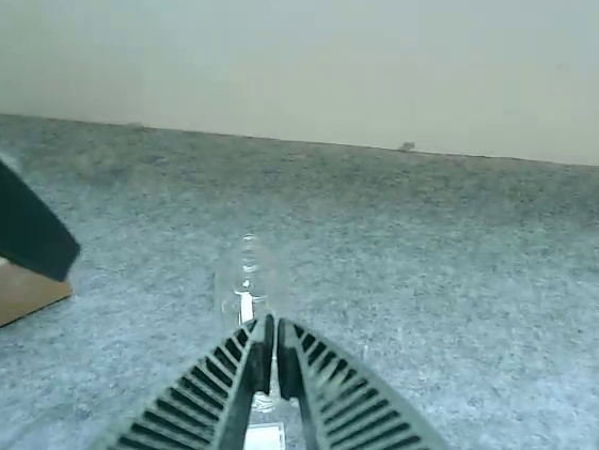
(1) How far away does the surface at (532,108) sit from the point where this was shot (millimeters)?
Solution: 388 mm
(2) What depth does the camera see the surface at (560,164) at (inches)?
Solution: 15.8 in
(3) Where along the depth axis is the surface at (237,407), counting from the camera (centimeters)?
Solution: 9.9 cm
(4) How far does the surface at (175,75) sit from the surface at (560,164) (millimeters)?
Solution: 343 mm
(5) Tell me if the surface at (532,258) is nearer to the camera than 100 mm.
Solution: No
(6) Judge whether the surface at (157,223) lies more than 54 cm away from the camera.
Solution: No
